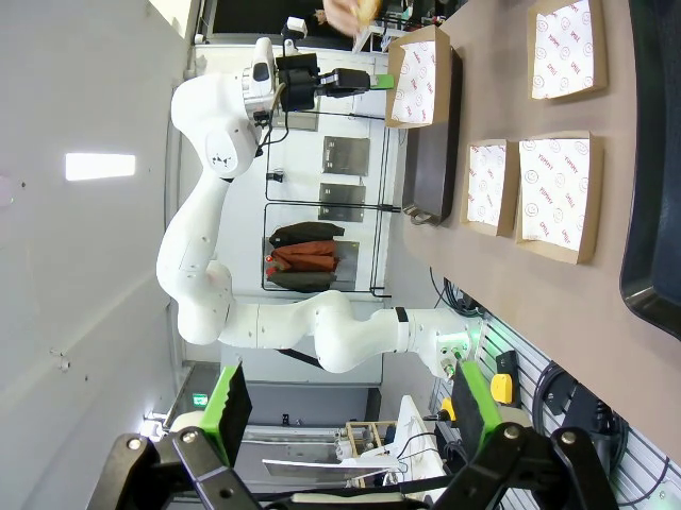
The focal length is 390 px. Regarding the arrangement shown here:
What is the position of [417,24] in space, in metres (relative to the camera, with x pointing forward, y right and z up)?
(2.828, 0.650, 2.068)

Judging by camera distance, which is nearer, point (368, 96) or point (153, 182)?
point (153, 182)

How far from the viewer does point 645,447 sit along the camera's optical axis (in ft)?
1.18

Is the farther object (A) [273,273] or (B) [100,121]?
(A) [273,273]

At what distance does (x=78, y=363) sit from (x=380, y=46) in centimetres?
391.8

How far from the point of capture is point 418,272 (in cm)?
352.1

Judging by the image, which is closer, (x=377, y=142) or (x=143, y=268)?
(x=143, y=268)

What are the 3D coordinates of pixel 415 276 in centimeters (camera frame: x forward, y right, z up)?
(360.2, 69.5, -11.2)

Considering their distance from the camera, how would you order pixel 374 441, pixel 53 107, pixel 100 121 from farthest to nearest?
1. pixel 374 441
2. pixel 100 121
3. pixel 53 107

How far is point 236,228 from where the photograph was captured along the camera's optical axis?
4.41 meters

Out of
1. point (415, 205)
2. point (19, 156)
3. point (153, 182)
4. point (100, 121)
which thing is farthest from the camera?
point (153, 182)

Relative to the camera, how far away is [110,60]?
2.28 meters

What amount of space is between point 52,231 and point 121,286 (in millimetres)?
1123

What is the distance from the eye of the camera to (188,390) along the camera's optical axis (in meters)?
4.61

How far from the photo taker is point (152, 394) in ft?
11.75

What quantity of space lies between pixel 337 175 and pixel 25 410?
3884mm

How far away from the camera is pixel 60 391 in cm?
189.0

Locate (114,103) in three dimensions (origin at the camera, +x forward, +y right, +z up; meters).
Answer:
(2.515, -1.820, 1.292)

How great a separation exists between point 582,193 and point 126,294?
11.314 feet

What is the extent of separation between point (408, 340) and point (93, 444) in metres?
2.65

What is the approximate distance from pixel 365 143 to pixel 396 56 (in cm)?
404.4

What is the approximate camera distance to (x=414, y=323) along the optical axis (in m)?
0.95

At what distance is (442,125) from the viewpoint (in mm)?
804
